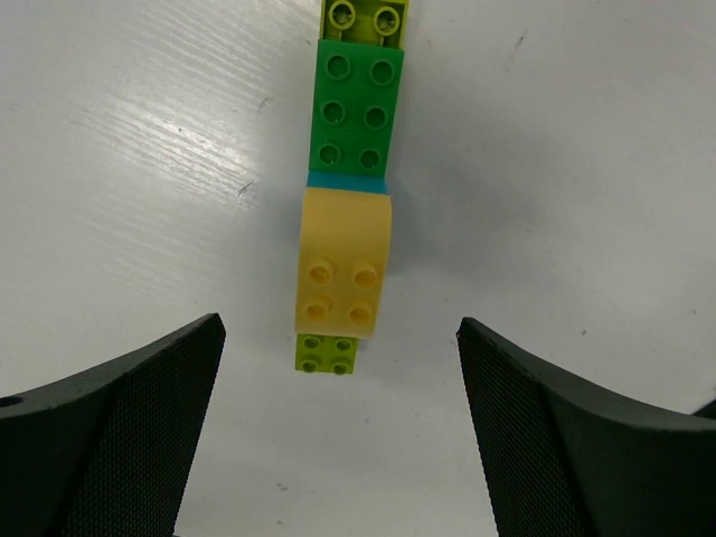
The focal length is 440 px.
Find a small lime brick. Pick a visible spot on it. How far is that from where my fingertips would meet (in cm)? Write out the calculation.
Where the fingertips would meet: pixel (339, 323), depth ~ 14.9 cm
Small lime brick: pixel (327, 352), depth ~ 22.3 cm
Forward = object depth - fingertip depth = 22.3 - 14.9 = 7.4 cm
Right of the fingertips ~ -0.9 cm
Down from the fingertips ~ 2.4 cm
Distance = sqrt(forward**2 + right**2 + down**2) = sqrt(7.4**2 + (-0.9)**2 + 2.4**2) = 7.8 cm
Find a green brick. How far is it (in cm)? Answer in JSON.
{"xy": [358, 112], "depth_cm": 16.4}
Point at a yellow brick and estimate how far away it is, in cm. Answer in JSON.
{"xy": [344, 263], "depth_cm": 15.5}
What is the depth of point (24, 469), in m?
0.062
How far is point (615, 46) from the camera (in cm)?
18.6
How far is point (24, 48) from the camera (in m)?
0.178
